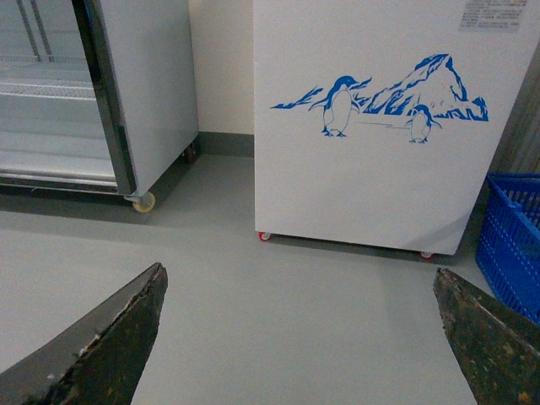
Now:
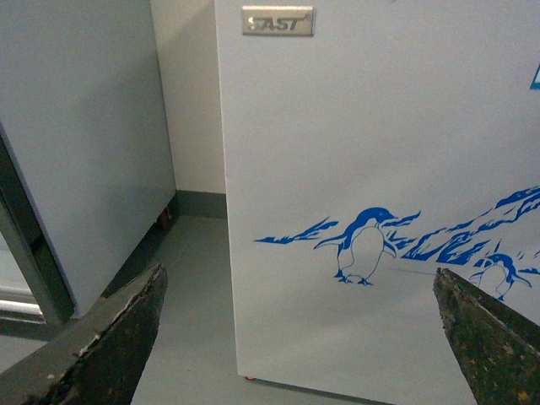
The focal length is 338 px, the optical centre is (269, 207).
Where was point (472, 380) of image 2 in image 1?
on the gripper
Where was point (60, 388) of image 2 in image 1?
on the gripper
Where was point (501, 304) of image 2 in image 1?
on the gripper
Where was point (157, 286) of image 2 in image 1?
on the gripper
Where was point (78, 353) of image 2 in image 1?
on the gripper
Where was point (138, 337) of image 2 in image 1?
on the gripper
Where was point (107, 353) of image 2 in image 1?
on the gripper
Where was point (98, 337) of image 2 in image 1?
on the gripper
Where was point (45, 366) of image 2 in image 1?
on the gripper
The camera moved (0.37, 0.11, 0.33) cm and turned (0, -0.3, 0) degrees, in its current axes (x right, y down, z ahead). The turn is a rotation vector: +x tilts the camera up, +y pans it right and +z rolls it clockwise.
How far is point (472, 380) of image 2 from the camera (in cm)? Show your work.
Same point in image 1: it moves with the camera, so can't triangulate
Depth ≈ 8.4 cm
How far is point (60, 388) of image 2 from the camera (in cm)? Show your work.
Same point in image 1: it moves with the camera, so can't triangulate
Depth ≈ 5.7 cm
